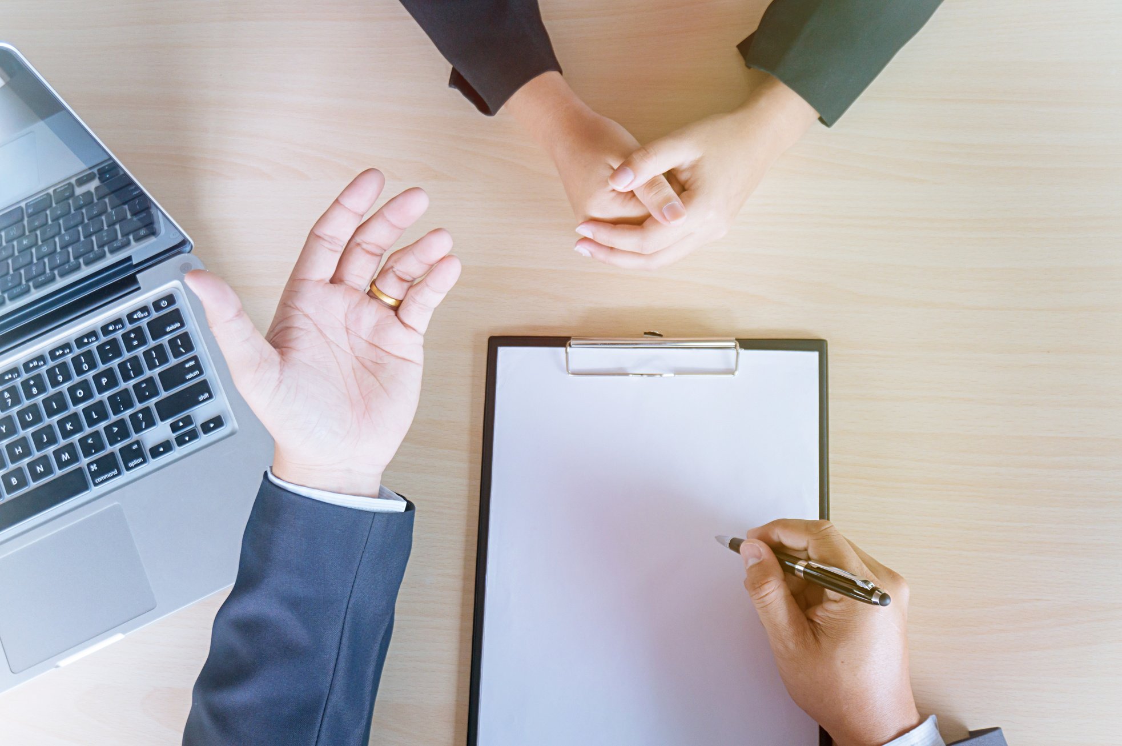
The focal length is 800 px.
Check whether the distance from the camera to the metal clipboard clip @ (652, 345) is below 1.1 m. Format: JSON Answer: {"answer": true}
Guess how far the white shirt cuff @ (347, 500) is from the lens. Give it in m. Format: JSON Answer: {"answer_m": 0.515}
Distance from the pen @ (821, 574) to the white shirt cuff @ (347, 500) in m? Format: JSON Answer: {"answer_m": 0.294}
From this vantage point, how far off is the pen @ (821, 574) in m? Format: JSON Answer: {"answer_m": 0.460}
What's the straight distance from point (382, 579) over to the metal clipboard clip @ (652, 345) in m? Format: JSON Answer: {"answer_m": 0.237}
